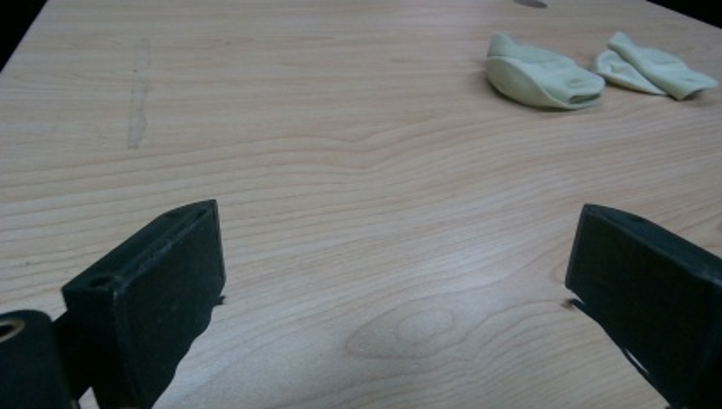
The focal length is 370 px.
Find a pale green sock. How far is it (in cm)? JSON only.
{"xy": [532, 74], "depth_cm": 28.2}
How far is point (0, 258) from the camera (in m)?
0.14
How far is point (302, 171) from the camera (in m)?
0.20
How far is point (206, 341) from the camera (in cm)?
12.7
